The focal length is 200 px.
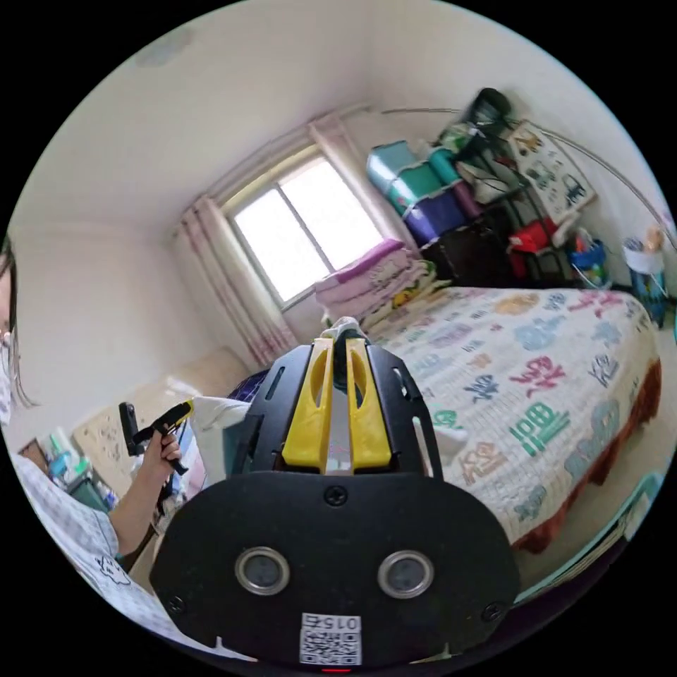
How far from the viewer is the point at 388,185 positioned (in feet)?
4.64

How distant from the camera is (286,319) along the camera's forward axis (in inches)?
81.29

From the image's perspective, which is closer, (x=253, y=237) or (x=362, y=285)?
(x=362, y=285)

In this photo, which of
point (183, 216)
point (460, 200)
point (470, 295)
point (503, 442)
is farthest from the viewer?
point (183, 216)

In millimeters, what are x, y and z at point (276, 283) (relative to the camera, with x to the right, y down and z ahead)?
(-688, -696, 2180)

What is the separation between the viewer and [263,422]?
7.0cm

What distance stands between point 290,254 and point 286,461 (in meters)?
2.34

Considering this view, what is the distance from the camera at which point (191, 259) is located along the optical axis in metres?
1.87

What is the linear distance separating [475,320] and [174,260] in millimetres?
2990

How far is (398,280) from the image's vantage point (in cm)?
127.3

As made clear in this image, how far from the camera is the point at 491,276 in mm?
1245

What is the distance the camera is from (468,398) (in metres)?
0.41

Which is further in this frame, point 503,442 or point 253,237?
point 253,237

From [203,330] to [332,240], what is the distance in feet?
5.88

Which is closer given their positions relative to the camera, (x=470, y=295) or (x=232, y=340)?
(x=470, y=295)

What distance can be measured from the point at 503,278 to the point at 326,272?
173.5 centimetres

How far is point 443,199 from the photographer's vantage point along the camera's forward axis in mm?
1175

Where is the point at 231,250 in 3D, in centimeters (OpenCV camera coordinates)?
(-111.5, -98.7, 182.0)

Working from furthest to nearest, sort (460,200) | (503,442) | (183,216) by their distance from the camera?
1. (183,216)
2. (460,200)
3. (503,442)

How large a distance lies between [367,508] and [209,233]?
8.451ft

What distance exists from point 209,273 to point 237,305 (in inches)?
21.00

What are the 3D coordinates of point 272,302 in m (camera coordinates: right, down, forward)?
(-0.684, -0.435, 2.046)

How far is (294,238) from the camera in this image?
2040mm
